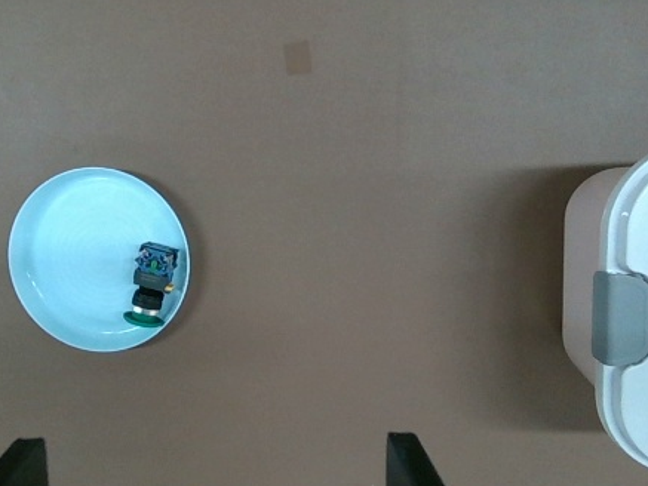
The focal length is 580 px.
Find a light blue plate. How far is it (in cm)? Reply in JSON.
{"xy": [82, 225], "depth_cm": 57.5}
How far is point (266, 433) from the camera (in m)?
0.584
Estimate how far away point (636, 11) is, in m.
0.502
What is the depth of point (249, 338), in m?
0.574
